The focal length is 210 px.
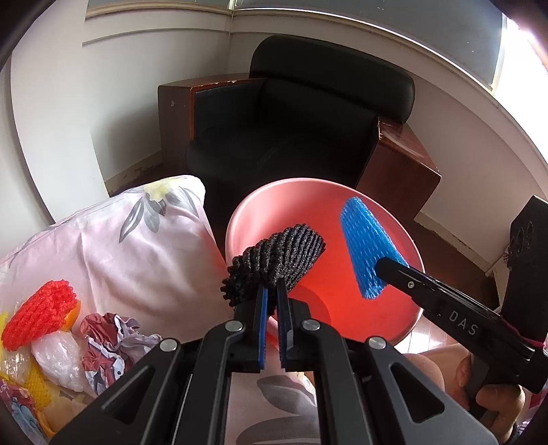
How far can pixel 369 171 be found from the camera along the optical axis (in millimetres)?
442

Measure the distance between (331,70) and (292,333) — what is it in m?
1.029

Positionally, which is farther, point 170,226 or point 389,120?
point 389,120

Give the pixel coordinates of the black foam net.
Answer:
[281,259]

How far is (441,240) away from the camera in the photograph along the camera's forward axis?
43.82 inches

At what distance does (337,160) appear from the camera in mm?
702

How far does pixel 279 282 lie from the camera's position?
0.383 ft

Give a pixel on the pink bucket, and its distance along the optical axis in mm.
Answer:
[260, 205], 242 mm

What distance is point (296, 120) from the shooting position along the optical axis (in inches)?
32.94

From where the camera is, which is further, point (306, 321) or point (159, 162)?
point (159, 162)

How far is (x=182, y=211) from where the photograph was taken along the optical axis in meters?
0.230

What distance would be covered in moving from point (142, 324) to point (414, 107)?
1257 mm

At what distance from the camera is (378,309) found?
22.4 centimetres

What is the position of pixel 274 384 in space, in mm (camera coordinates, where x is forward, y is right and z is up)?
(132, 2, -117)

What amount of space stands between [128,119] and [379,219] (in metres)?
1.153

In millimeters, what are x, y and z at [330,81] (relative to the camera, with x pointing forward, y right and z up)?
(738, 259, 669)

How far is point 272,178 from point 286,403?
0.522 metres

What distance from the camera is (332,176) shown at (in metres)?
0.612

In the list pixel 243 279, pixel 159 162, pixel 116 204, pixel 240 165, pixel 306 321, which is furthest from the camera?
pixel 159 162
